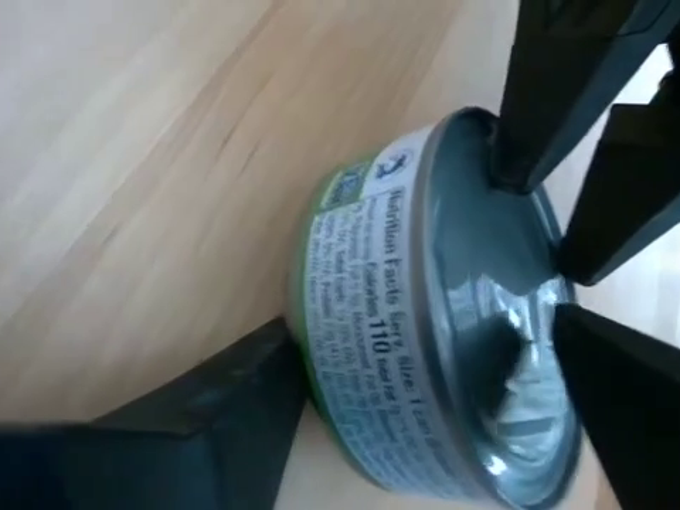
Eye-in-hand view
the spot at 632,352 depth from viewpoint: 0.074 m
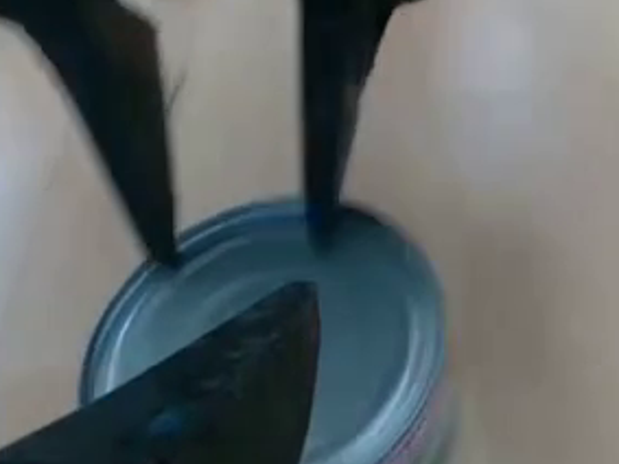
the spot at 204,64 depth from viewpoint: 0.307 m
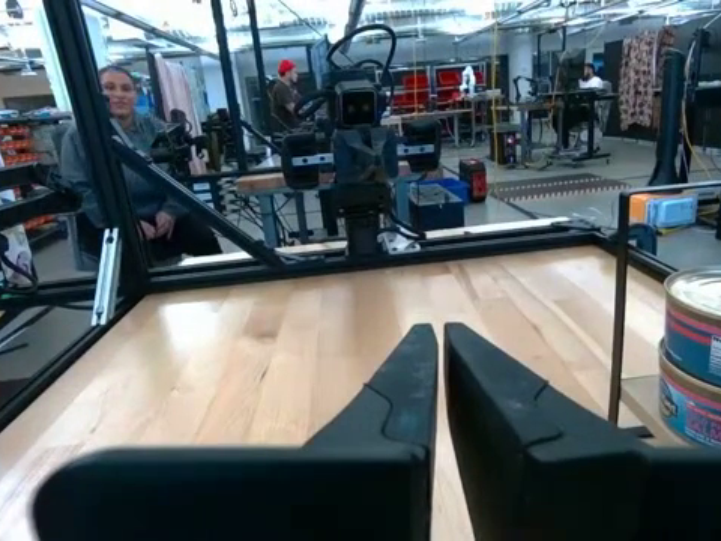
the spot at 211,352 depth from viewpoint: 0.528 m
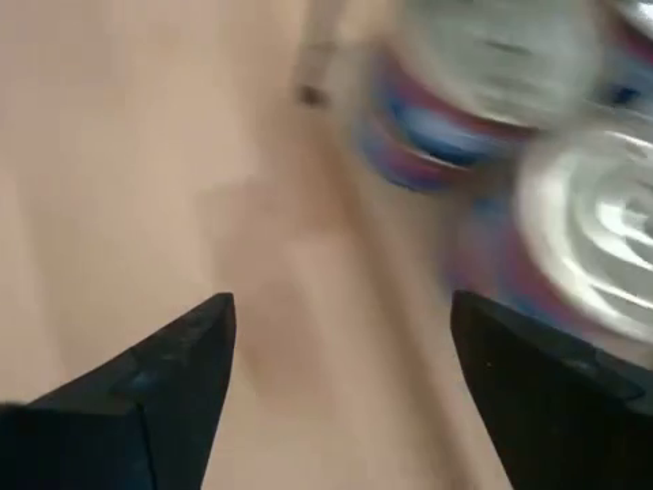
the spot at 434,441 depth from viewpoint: 0.259 m
